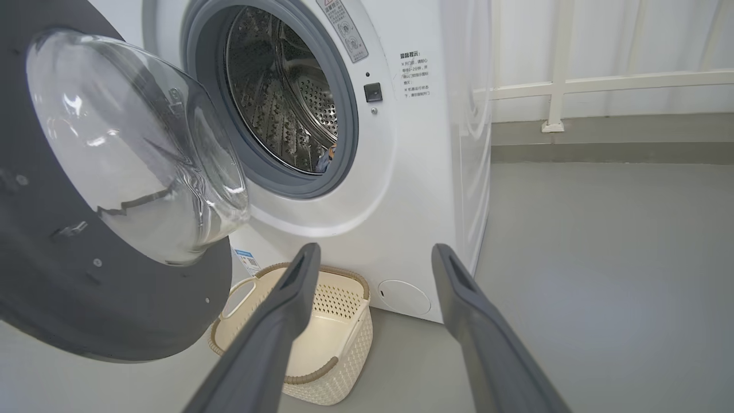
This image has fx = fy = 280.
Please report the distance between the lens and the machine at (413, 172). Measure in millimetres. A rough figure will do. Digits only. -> 374
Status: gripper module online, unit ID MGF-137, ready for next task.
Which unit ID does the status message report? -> The unit ID reported is MGF-137.
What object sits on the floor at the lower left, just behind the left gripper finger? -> A cream plastic basket
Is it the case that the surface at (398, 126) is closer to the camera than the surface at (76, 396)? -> Yes.
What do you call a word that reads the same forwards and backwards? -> A palindrome
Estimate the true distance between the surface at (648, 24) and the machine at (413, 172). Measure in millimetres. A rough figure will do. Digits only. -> 1007
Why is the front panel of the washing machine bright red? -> It isn't red; it's white
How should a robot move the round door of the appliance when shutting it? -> Swing it gently on its hinge
